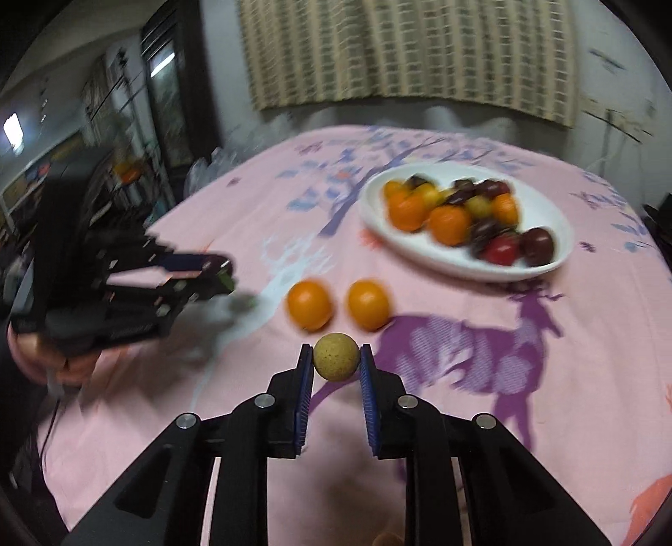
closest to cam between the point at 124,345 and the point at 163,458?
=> The point at 163,458 sits closer.
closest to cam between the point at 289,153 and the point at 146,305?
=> The point at 146,305 sits closer.
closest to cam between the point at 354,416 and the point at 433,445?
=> The point at 433,445 sits closer.
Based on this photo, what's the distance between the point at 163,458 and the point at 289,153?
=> My estimate is 61.2 cm.
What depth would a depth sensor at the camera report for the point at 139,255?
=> It's about 16.3 cm away.
